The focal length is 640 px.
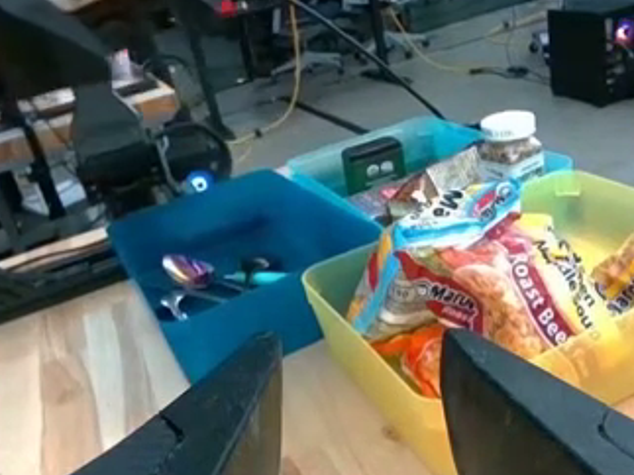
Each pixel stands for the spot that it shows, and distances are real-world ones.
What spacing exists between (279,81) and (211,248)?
429.7 centimetres

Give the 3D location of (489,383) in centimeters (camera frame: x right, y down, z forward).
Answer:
(2.2, 1.9, 8.3)

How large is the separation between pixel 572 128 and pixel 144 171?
9.292 ft

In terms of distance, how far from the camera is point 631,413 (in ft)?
1.212

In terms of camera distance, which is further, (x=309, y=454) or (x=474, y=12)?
(x=474, y=12)

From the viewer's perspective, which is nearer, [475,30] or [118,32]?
[118,32]

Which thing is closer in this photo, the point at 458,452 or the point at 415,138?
the point at 458,452

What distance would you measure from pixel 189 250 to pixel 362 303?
1.015 feet

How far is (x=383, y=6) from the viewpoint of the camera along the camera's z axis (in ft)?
16.118

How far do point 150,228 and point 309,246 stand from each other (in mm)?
168

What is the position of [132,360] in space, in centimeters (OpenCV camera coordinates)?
(-15.5, 10.3, 53.3)

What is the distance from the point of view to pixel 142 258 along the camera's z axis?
670mm

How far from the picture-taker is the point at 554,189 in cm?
52.8

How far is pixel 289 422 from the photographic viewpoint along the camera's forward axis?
0.425 meters

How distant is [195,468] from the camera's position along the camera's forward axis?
0.204 feet

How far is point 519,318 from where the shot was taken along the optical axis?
334 millimetres

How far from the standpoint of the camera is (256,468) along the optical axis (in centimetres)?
8.0

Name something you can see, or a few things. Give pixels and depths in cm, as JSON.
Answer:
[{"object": "packets", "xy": [513, 271], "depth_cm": 34.2}]
